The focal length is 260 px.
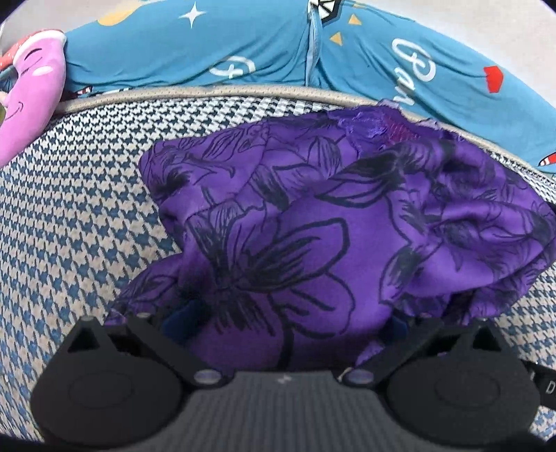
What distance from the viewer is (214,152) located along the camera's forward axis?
0.222 m

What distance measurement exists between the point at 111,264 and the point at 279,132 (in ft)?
0.640

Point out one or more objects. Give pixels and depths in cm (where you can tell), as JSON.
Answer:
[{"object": "blue-and-white houndstooth cushion", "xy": [70, 209], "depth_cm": 21.1}, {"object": "pink plush toy", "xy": [31, 87]}, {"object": "purple garment", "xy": [313, 216], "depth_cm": 13.2}, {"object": "teal printed fabric", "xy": [209, 45], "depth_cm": 31.3}]

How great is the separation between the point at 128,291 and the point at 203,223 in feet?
0.257

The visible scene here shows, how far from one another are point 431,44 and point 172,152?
1.385 feet

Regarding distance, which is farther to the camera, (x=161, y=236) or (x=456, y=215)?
(x=161, y=236)

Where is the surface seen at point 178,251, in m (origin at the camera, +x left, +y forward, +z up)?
(0.086, 0.200, -0.009)

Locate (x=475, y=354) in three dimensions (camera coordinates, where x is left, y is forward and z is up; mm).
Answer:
(-59, 58, -35)

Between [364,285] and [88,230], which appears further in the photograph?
[88,230]

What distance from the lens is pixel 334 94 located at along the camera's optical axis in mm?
344

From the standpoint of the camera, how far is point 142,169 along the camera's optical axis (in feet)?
0.711

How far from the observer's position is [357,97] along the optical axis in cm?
34.5

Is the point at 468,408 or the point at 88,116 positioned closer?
the point at 468,408

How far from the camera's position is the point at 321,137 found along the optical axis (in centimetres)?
22.3

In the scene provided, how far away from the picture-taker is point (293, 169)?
207mm

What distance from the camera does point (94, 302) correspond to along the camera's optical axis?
6.44 inches

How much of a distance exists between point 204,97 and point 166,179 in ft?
0.783

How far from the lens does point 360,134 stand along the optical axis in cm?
23.7
